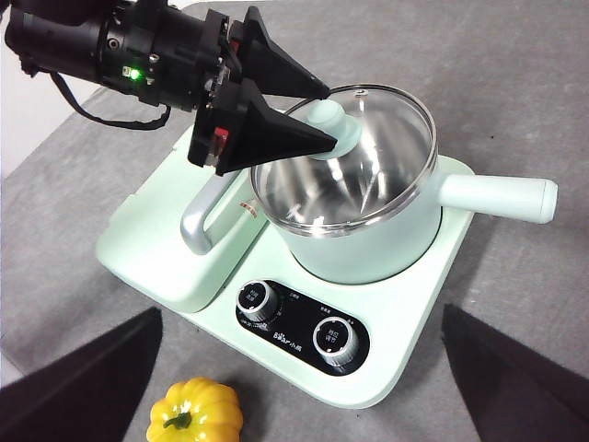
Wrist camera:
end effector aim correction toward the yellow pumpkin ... 3.4 inches to the left, 8.0 inches down
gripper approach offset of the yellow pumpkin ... 6.5 inches
